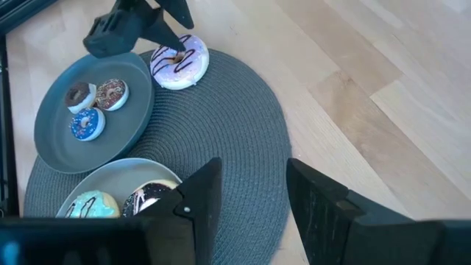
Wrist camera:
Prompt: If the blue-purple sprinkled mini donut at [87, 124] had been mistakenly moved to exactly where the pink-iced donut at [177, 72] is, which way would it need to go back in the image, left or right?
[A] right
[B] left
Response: [B]

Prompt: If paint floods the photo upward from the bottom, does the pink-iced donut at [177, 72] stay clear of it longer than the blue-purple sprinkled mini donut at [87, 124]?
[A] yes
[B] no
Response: [A]

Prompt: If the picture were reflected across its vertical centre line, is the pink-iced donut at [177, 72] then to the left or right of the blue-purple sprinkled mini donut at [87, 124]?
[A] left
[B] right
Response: [A]

